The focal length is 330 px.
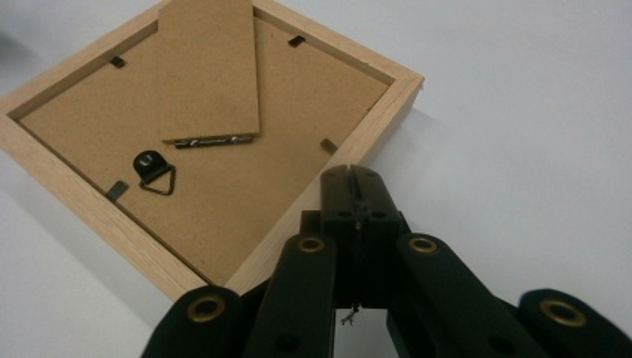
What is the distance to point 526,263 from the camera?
129 millimetres

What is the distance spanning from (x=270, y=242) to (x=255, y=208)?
0.024 m

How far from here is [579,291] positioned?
0.124 meters

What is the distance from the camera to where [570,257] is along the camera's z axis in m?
0.131

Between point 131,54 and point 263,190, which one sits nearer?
point 263,190

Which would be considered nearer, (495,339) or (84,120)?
(495,339)

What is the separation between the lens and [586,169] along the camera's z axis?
15.2 cm

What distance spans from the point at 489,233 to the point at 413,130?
58 mm

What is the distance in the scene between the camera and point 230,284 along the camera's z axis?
0.079m

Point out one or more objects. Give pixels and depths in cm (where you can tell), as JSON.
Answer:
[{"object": "hanging ring", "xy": [152, 175]}, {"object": "backing", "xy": [225, 149], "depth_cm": 11.8}]

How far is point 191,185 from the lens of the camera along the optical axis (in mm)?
110

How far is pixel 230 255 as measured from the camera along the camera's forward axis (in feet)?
0.327

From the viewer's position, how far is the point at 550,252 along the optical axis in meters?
0.131

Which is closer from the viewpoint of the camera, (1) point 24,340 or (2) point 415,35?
(1) point 24,340

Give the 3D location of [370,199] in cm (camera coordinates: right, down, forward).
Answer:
(1.4, 0.5, 8.0)

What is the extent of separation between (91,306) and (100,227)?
36 mm

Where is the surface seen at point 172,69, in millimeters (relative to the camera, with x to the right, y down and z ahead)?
(-58, -44, 131)
